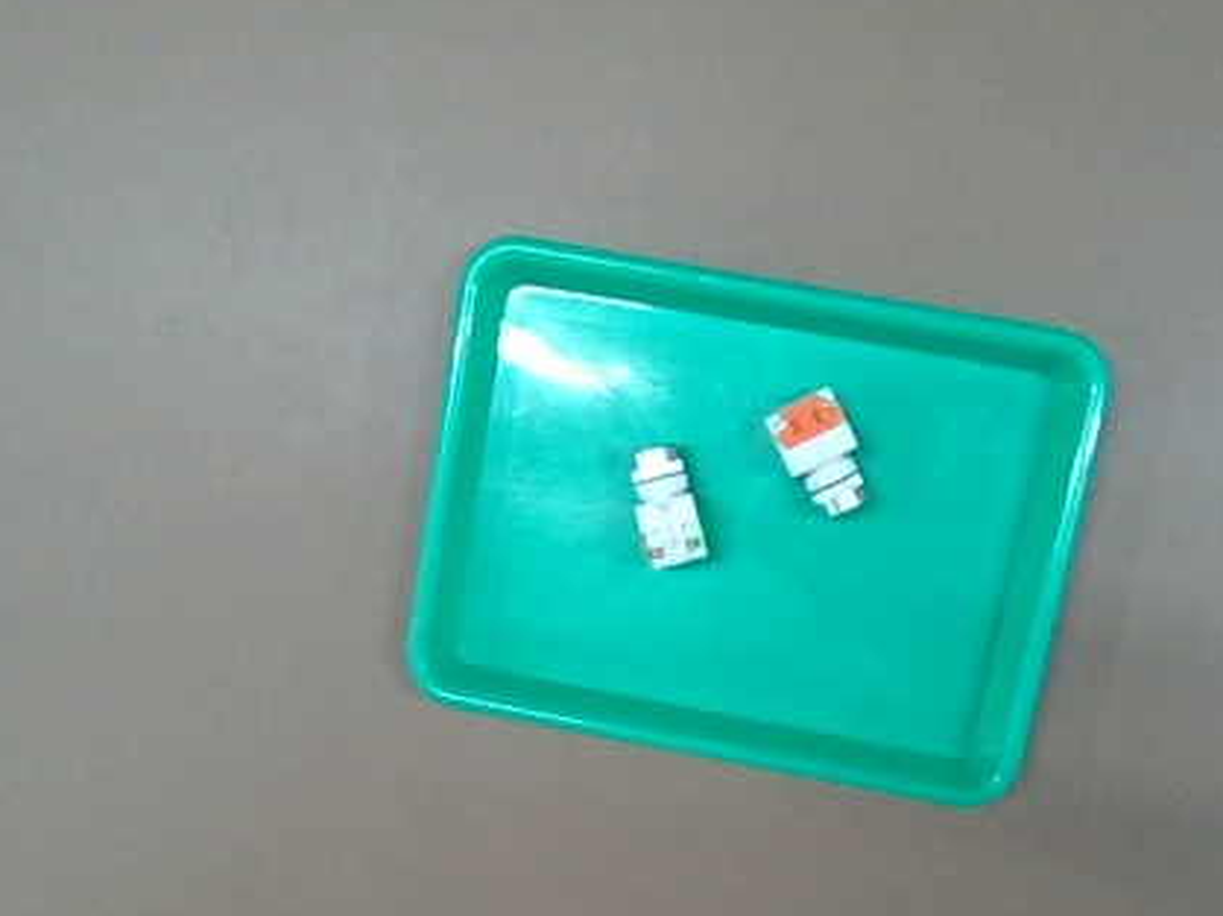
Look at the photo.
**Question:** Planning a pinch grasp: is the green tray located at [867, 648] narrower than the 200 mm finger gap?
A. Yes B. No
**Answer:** B

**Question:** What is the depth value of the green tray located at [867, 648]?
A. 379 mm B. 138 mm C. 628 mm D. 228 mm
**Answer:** C

